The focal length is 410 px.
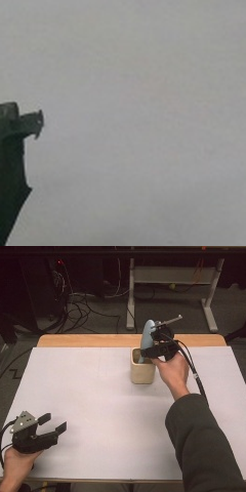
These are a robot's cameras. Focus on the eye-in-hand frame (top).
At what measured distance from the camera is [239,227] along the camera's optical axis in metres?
0.154

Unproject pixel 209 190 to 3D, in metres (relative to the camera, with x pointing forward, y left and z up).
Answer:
(0.165, -0.035, -0.027)

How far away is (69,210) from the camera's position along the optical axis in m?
0.149

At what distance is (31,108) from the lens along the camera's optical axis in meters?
0.182

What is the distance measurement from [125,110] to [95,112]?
14 millimetres

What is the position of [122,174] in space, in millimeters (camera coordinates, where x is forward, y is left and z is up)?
(164, 0, -21)

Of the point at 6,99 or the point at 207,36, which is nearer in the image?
the point at 6,99

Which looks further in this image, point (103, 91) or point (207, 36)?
point (207, 36)

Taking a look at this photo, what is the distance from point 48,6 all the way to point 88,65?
0.177ft

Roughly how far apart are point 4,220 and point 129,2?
18.9 cm

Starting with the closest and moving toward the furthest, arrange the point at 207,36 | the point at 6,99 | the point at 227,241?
1. the point at 227,241
2. the point at 6,99
3. the point at 207,36

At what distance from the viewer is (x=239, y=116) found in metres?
0.198

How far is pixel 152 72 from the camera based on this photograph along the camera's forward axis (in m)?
0.212

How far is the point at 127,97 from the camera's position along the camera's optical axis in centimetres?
19.6

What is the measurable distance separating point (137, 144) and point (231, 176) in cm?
4.2

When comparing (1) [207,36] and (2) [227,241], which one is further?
(1) [207,36]

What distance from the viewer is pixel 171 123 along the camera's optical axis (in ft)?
0.616

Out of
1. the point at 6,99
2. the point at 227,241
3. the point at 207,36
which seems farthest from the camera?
the point at 207,36

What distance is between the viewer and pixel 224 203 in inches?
6.35

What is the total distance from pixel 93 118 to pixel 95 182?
0.114 feet

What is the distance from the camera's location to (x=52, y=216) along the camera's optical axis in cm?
14.6

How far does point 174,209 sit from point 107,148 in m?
0.038

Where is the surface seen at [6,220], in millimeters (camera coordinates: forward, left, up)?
(94, 27, -23)
